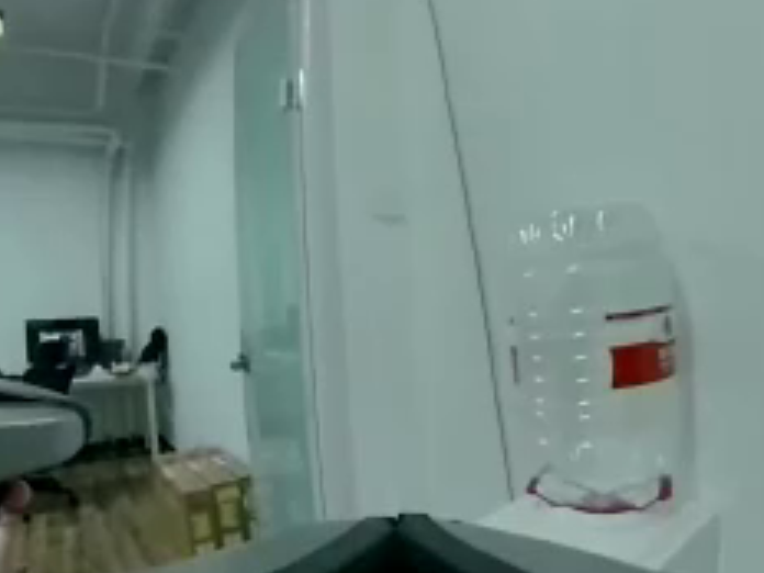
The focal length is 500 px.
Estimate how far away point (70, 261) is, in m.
4.03
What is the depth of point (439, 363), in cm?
121.6
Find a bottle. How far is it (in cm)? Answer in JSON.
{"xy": [594, 360], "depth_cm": 63.1}
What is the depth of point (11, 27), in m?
3.15
